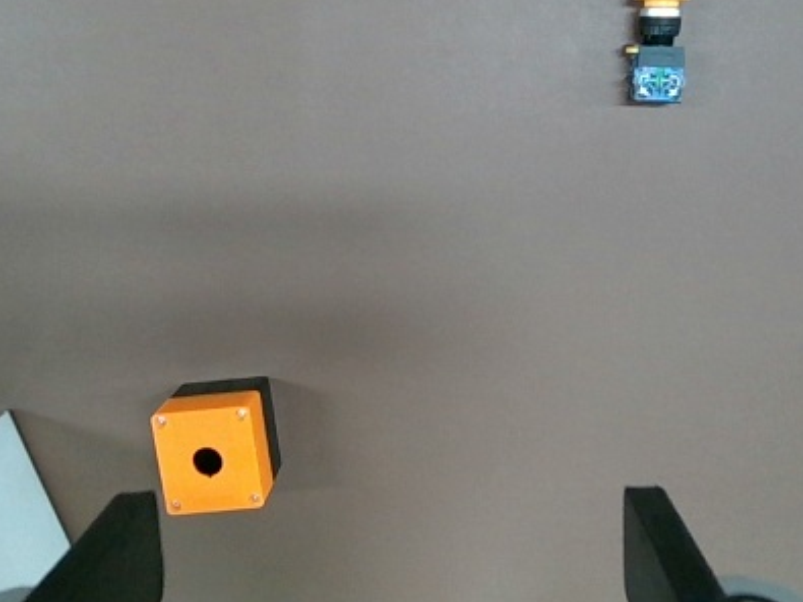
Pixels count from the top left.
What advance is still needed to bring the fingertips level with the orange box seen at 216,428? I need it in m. Around 0.384 meters
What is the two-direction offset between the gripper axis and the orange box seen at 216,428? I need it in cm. 14.8 centimeters to the left, 13.6 centimeters down
